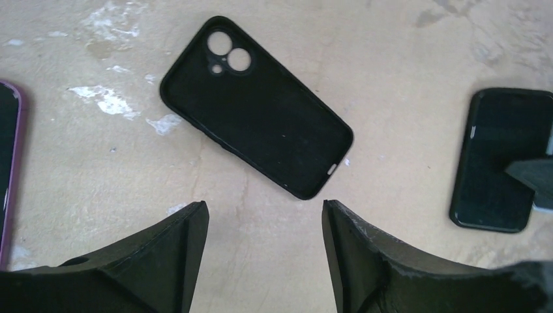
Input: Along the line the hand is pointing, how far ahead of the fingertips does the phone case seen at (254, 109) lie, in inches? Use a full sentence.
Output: Along the tool axis, the phone case seen at (254, 109) sits beyond the tool tip by 3.7 in.
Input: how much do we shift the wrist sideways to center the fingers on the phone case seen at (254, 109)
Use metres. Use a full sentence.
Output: I need to move sideways to line up with the phone case seen at (254, 109), and the move is 0.012 m left.
